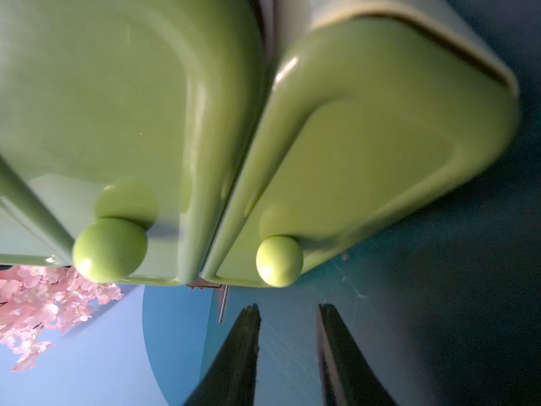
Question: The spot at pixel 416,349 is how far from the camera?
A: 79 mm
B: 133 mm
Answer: A

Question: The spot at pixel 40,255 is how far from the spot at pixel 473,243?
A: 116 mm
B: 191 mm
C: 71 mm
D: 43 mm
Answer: B

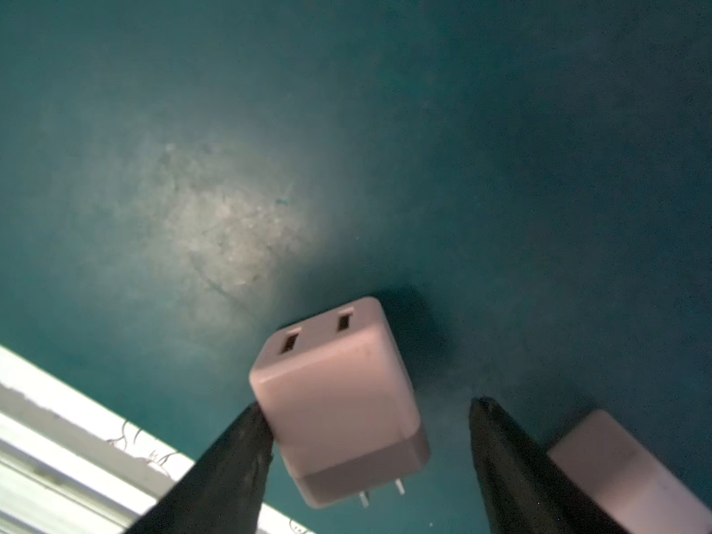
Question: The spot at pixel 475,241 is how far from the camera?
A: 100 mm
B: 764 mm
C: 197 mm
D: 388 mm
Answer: A

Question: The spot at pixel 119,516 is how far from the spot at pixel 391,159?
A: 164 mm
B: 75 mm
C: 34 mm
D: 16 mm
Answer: A

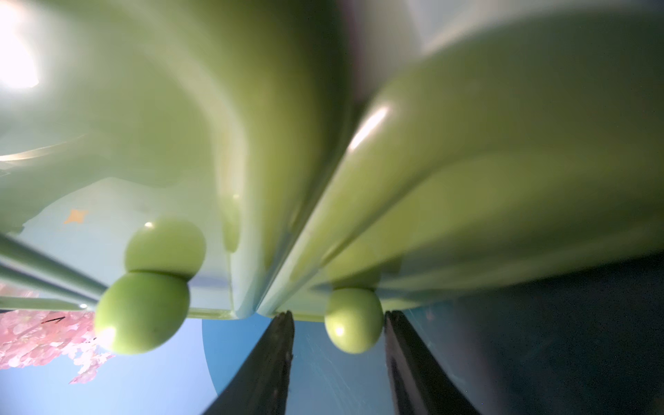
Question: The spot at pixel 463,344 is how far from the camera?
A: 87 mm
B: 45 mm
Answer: A

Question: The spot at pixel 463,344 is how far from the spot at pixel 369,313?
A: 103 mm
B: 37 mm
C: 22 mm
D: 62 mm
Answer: B

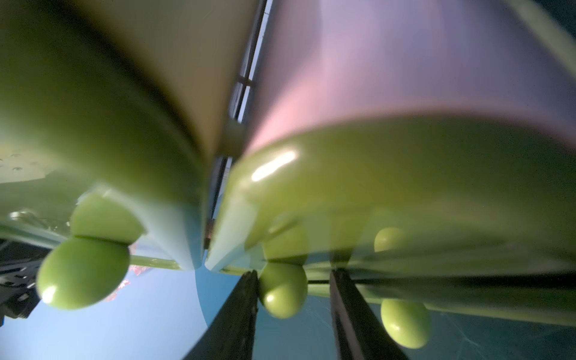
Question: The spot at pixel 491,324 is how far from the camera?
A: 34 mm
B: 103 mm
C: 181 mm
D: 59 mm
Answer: B

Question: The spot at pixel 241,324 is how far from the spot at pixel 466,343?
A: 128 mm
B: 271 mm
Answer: A

